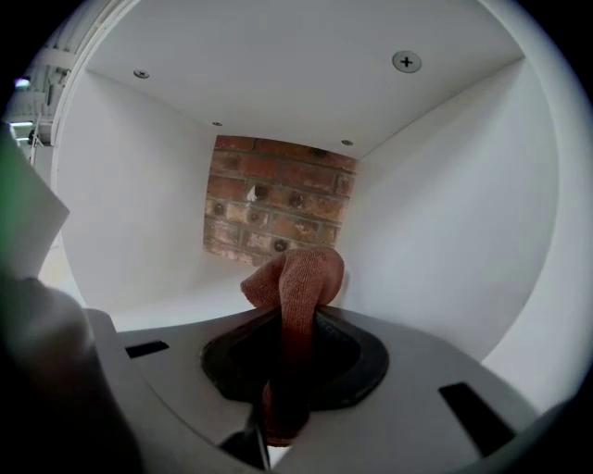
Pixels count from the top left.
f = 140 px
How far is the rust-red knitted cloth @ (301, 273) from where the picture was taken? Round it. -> 10 centimeters
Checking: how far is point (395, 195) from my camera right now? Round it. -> 10 centimeters
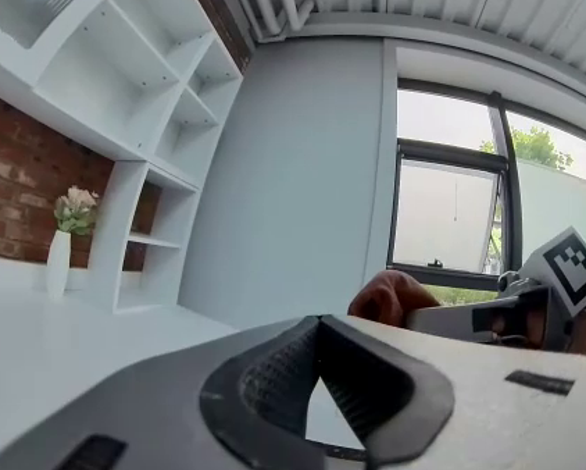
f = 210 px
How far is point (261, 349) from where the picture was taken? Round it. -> 7 centimeters
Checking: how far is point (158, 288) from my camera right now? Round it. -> 86 centimeters
